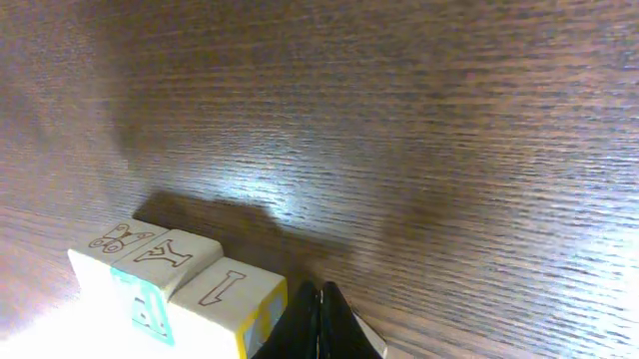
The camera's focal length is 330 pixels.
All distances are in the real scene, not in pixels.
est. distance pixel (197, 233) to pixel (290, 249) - 4.9 cm
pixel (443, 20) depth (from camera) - 7.2 cm
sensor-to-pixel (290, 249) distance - 11.8 cm
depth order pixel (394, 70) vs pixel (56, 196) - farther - pixel (56, 196)
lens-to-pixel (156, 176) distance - 14.1 cm
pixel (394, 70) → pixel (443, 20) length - 1.5 cm
